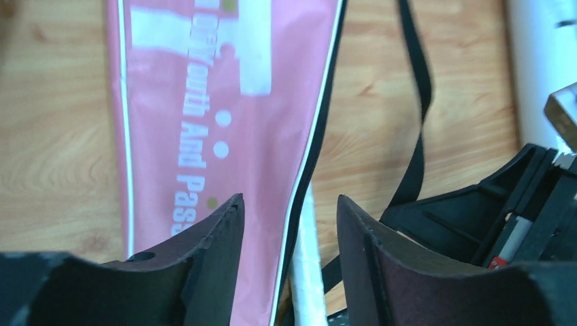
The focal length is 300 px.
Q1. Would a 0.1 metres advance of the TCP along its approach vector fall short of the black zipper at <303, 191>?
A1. No

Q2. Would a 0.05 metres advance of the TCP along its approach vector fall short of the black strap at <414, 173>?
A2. Yes

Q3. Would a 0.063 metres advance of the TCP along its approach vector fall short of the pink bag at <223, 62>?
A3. Yes

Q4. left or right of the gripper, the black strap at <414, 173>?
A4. right

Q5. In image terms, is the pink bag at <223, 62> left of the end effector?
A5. Yes

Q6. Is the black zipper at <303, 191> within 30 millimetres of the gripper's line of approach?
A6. No

